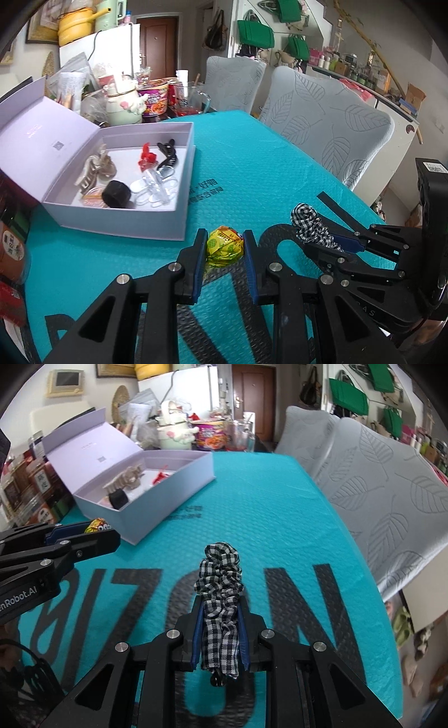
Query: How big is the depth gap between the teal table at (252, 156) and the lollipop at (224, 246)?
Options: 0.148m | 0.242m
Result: 0.242m
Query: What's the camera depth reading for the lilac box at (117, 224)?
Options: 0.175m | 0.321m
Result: 0.175m
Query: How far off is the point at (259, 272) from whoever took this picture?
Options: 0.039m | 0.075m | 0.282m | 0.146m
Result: 0.075m
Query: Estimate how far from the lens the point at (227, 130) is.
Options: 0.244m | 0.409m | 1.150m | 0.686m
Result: 0.409m
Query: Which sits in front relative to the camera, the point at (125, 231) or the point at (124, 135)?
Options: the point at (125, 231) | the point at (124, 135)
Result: the point at (125, 231)
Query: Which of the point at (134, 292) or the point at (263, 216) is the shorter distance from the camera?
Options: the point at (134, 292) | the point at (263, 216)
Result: the point at (134, 292)
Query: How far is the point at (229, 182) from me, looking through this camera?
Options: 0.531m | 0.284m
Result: 0.284m
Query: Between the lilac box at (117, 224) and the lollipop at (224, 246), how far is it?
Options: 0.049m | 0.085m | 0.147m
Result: 0.147m
